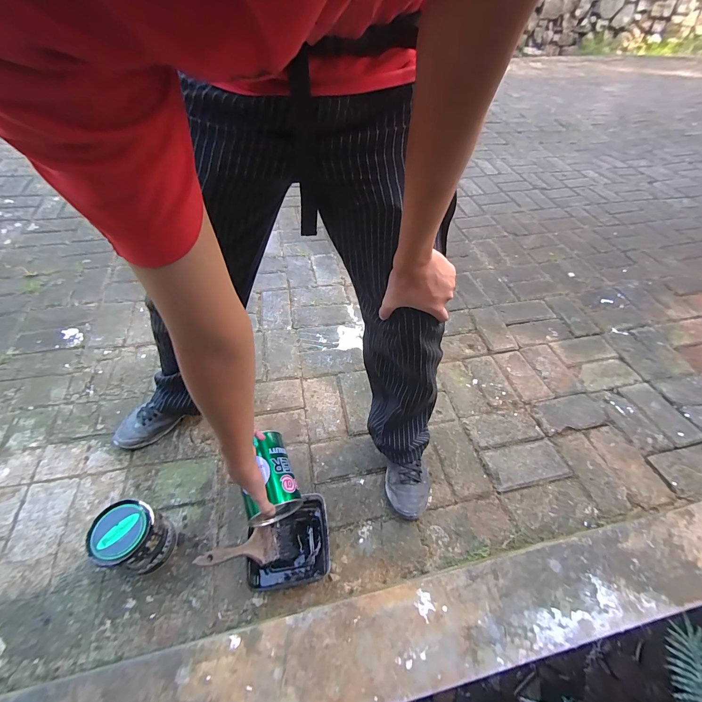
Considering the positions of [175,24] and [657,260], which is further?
[657,260]

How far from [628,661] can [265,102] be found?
152.4 centimetres

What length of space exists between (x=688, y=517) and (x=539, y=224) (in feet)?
4.912

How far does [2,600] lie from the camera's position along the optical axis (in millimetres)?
625

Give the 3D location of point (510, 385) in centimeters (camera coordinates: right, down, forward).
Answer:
(49.5, 10.6, 104.0)

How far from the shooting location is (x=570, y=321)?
48.87 inches

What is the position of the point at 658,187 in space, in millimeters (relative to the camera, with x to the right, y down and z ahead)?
(1887, -1004, 2053)

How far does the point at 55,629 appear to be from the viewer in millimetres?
602

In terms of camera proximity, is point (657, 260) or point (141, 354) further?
point (657, 260)

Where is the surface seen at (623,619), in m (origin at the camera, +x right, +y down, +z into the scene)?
(0.421, 0.414, 0.517)

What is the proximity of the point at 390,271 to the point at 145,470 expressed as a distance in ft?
2.469

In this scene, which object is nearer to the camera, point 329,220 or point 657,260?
point 329,220

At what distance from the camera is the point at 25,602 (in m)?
0.626

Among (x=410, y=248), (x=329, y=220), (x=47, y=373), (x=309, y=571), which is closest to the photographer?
(x=410, y=248)

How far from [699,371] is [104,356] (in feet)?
6.359

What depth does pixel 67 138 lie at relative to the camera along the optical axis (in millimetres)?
151

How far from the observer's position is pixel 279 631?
0.500 metres

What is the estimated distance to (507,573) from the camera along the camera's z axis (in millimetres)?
553

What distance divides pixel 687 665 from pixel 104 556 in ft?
3.759

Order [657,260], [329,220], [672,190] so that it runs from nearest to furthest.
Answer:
[329,220] < [657,260] < [672,190]

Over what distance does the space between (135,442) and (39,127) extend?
33.85 inches

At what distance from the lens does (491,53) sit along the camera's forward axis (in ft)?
0.666

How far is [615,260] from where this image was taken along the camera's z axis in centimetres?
149.5
